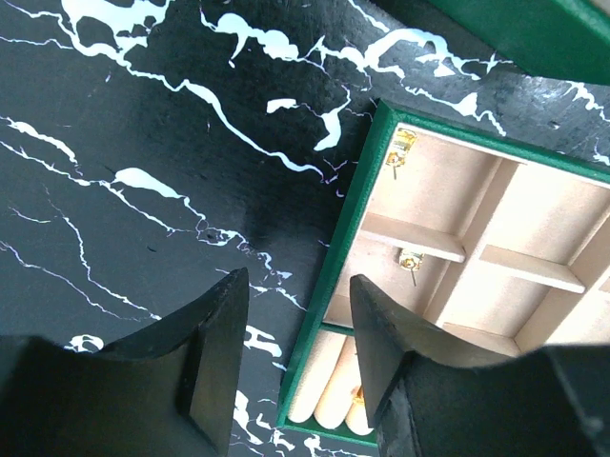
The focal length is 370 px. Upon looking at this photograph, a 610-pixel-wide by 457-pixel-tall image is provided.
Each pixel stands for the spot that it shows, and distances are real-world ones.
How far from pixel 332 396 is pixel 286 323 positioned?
4.1 centimetres

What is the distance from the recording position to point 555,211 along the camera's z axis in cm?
14.5

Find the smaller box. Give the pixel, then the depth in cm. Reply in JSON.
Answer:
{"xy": [357, 219], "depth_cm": 13.0}

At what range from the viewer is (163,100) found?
0.136m

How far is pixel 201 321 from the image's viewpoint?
90 millimetres

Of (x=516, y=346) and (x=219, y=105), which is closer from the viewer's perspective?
(x=219, y=105)

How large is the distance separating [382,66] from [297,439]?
206mm

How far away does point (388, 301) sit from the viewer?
0.111 m

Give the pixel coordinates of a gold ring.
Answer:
(359, 393)

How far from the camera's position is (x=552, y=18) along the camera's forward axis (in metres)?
0.078

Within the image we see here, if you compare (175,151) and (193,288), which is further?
(193,288)

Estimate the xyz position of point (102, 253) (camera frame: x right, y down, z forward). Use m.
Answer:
(-0.092, 0.010, 0.167)

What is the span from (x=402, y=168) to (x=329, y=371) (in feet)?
0.315

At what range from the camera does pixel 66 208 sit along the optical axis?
0.158 m

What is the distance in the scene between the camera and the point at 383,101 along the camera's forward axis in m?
0.127

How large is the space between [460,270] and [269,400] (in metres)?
0.129

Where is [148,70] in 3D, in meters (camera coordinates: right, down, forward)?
(-0.057, -0.058, 0.132)

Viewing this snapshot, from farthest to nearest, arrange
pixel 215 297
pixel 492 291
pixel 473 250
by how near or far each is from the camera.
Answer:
1. pixel 492 291
2. pixel 473 250
3. pixel 215 297

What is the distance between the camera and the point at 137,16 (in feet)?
0.407
